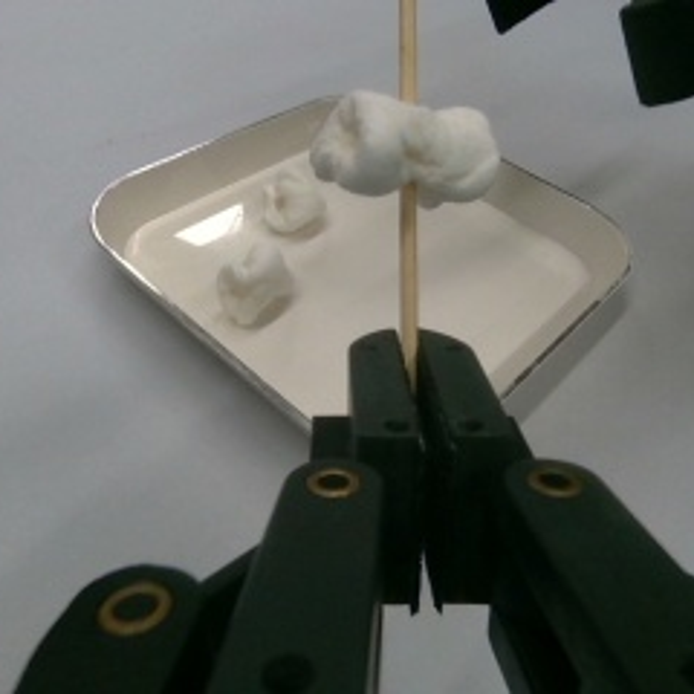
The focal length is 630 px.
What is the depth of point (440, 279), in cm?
22.8
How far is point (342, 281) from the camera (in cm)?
22.1
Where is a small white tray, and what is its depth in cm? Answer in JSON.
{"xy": [524, 253], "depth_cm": 24.4}
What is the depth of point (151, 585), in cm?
5.9
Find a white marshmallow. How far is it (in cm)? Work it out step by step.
Position in the image: (255, 281)
Endpoints: (226, 308), (285, 261)
Size in pixels = √((285 - 226)² + (308 - 261)²) = 75 px
True size ≈ 2.4 cm
Distance = focal length × true size / size in pixels = 630 × 2.4 / 75 = 20.2 cm
